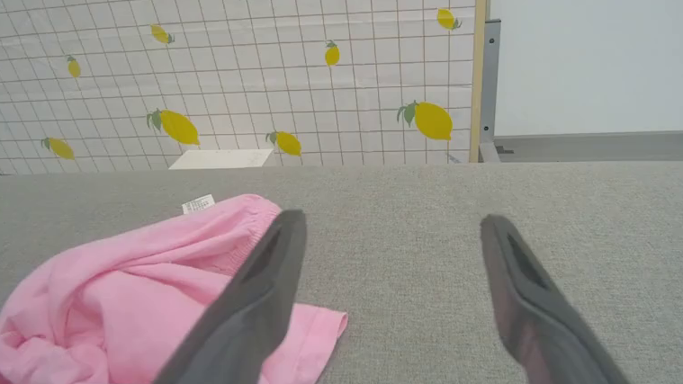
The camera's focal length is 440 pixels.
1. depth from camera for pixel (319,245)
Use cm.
33.8 cm
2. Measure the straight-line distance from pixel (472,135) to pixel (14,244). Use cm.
73.6 cm
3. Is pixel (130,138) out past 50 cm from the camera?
yes
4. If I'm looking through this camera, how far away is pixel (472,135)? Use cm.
86.8 cm
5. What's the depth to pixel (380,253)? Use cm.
32.3 cm
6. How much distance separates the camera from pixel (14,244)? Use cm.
39.7 cm
